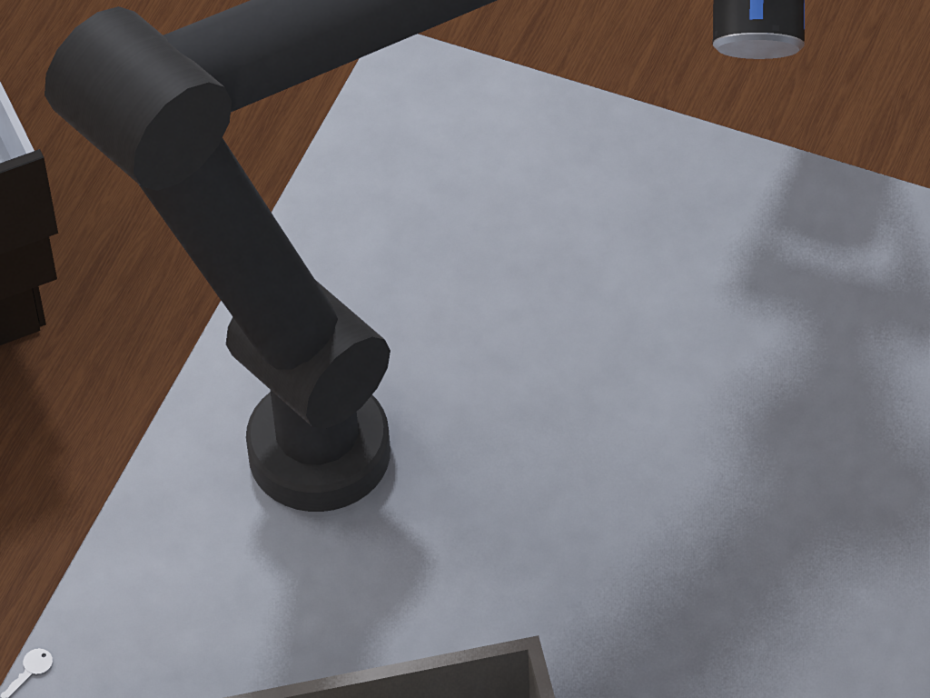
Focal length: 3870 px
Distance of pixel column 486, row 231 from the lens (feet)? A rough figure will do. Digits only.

11

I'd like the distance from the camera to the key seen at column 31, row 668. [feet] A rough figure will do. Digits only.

10

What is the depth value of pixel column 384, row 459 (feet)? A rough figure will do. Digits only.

10

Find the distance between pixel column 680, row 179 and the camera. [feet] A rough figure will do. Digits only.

11

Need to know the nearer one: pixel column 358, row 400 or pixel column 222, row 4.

pixel column 358, row 400

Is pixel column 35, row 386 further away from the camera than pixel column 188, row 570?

Yes.

